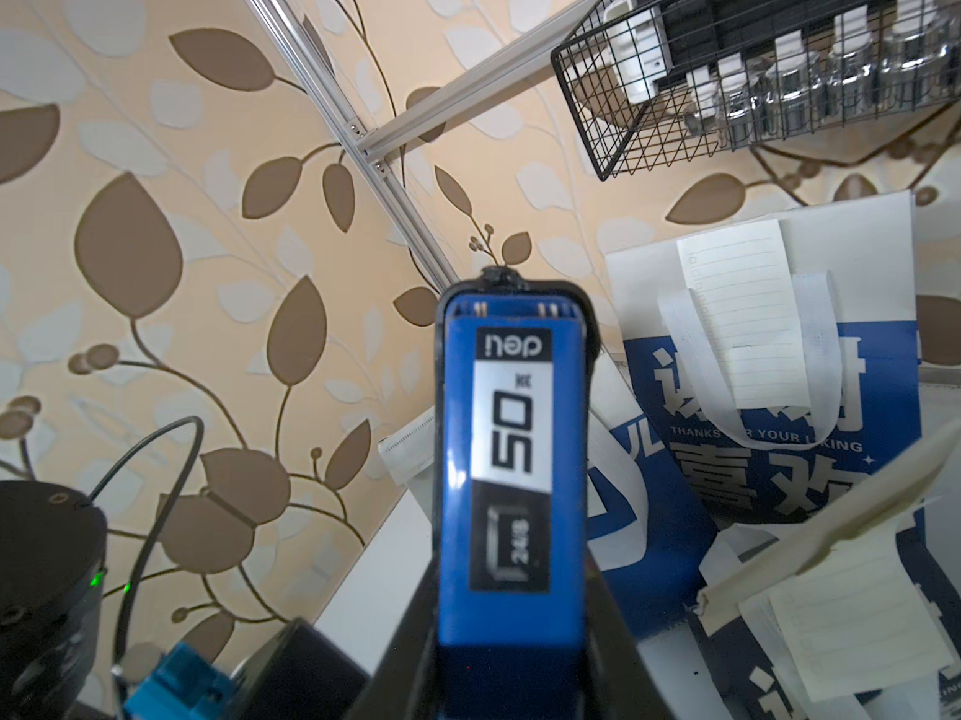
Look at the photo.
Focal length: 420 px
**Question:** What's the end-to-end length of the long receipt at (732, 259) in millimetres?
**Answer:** Physically, the long receipt at (732, 259) is about 138 mm in length.

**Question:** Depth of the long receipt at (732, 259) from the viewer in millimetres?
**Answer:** The distance from the camera to the long receipt at (732, 259) is 312 mm.

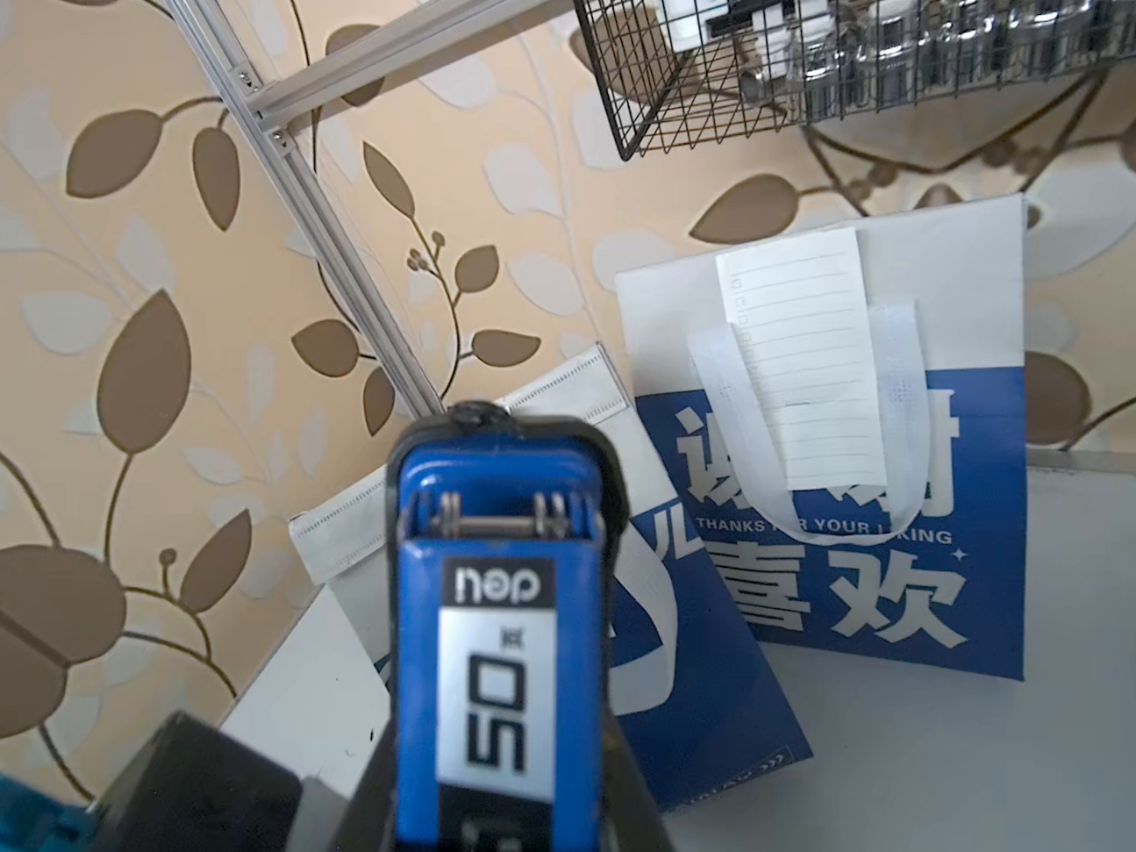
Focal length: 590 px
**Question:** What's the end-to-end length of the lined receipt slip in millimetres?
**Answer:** Physically, the lined receipt slip is about 137 mm in length.

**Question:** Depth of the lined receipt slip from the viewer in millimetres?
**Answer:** The distance from the camera to the lined receipt slip is 327 mm.

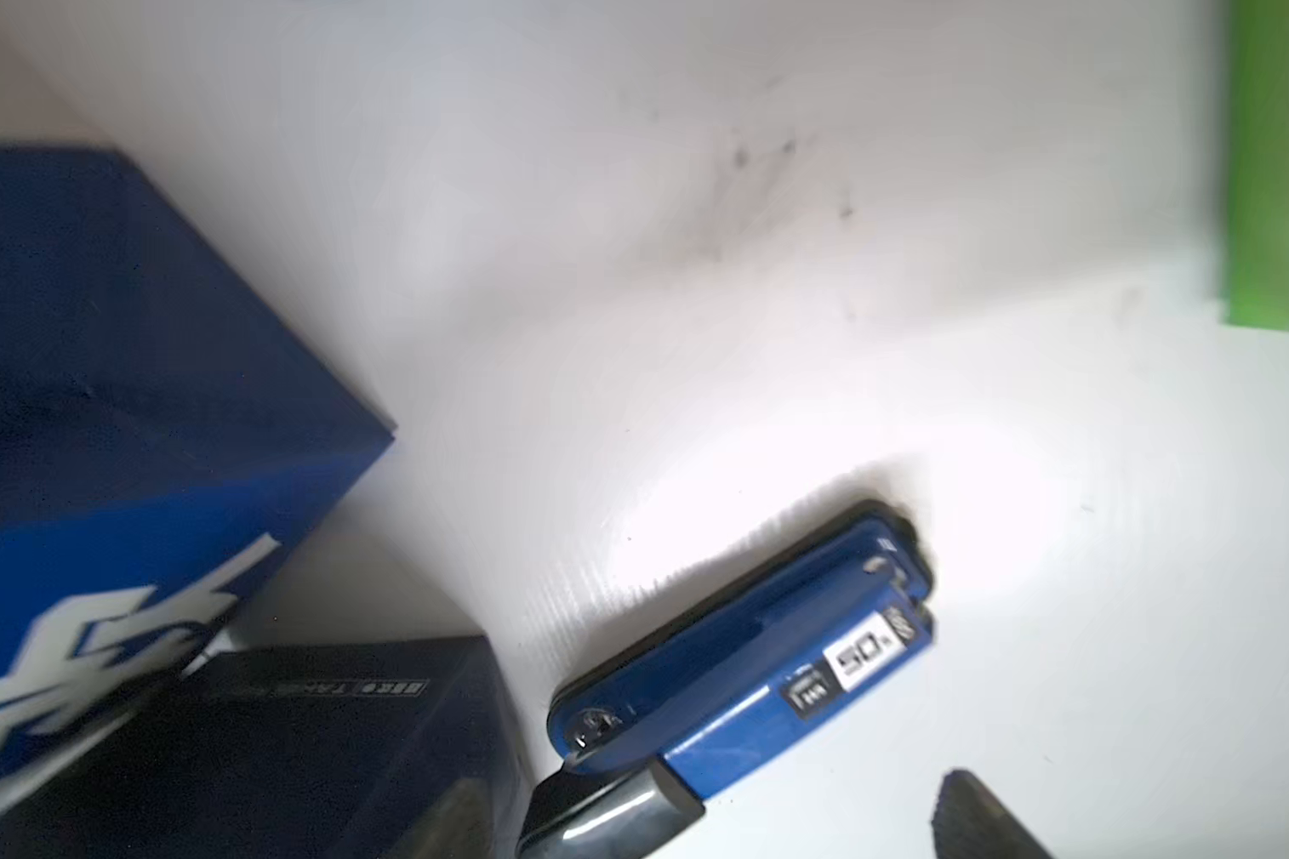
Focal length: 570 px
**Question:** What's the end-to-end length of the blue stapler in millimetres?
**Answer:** Physically, the blue stapler is about 150 mm in length.

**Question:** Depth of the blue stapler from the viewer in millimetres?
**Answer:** The distance from the camera to the blue stapler is 173 mm.

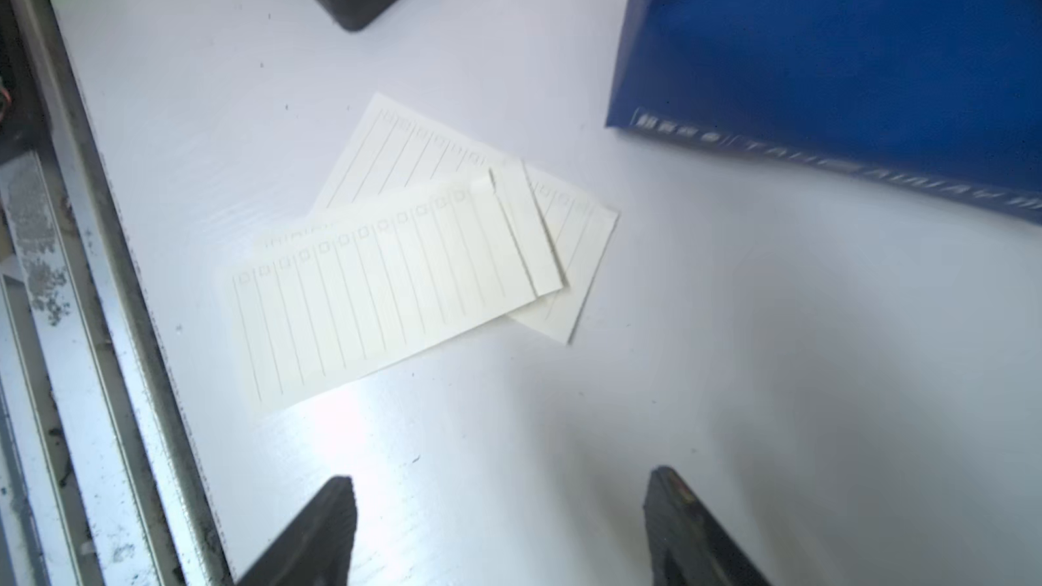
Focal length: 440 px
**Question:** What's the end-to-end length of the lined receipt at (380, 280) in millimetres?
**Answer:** Physically, the lined receipt at (380, 280) is about 137 mm in length.

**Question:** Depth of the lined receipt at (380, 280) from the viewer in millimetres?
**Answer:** The distance from the camera to the lined receipt at (380, 280) is 207 mm.

